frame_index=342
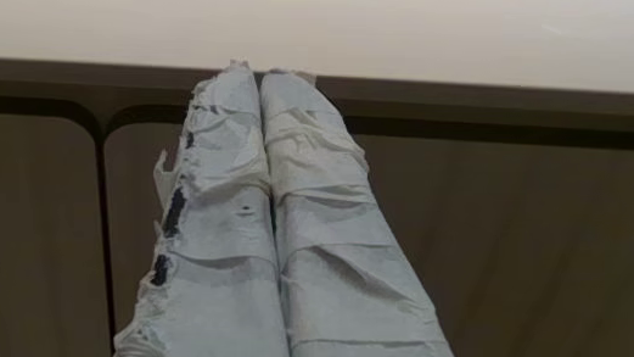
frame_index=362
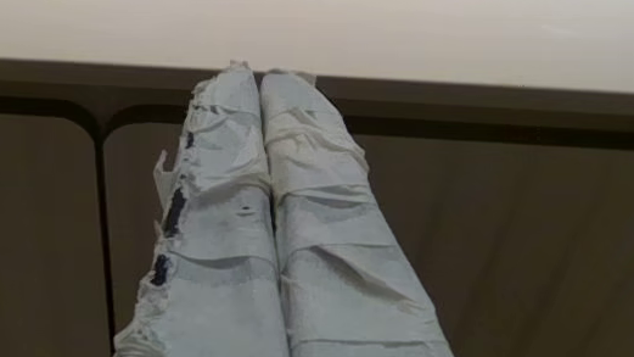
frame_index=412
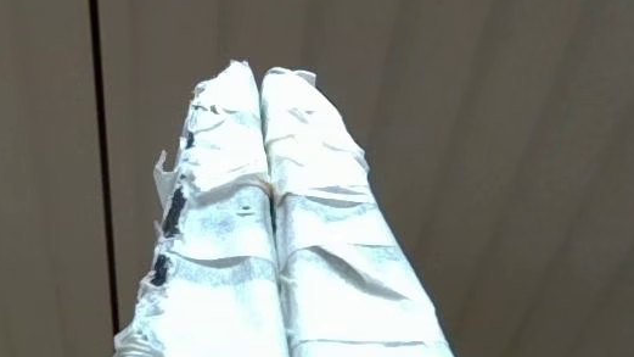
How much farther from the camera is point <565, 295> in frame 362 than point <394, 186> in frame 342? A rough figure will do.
75 mm
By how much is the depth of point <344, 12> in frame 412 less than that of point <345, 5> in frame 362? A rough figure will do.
74 mm
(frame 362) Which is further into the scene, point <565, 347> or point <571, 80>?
point <565, 347>
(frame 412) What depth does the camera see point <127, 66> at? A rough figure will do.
roughly 401 mm
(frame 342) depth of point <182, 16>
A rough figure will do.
roughly 437 mm
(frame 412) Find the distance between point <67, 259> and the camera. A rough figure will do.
roughly 502 mm
